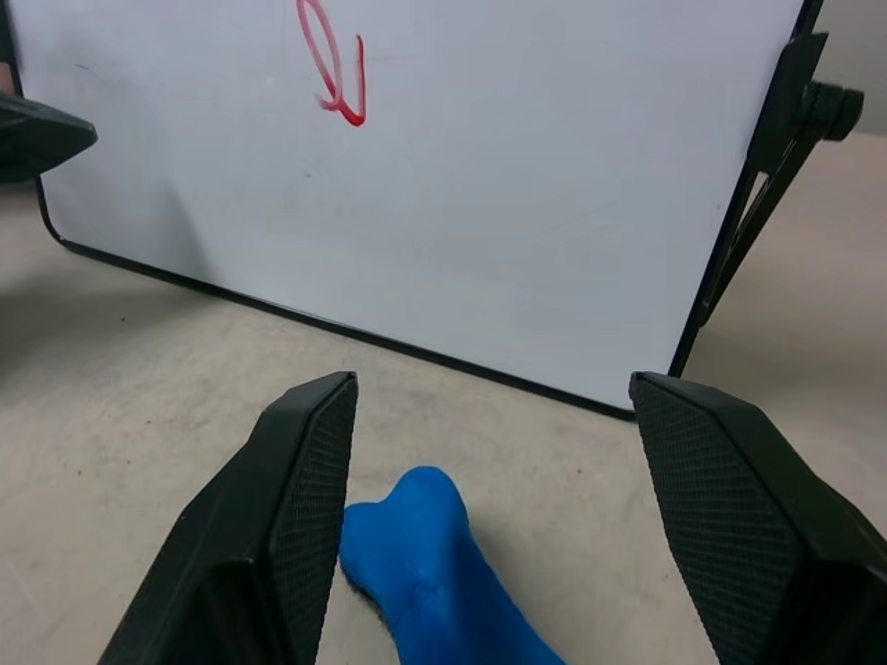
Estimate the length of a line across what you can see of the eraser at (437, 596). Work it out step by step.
Physical size ≈ 2.9 cm
Edges: (388, 627), (488, 565)
Size in the image = √((488 − 388)² + (627 − 565)²) = 118 px
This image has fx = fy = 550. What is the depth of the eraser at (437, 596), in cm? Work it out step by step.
Depth = focal length × physical size ÷ size in the image = 550 × 2.9 ÷ 118 = 13.5 cm
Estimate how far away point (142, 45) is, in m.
0.222
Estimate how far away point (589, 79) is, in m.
0.172
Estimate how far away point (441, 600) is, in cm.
12.9
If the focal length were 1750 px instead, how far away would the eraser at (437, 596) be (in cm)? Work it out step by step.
Depth = focal length × physical size ÷ size in the image = 1750 × 2.9 ÷ 118 = 43.0 cm
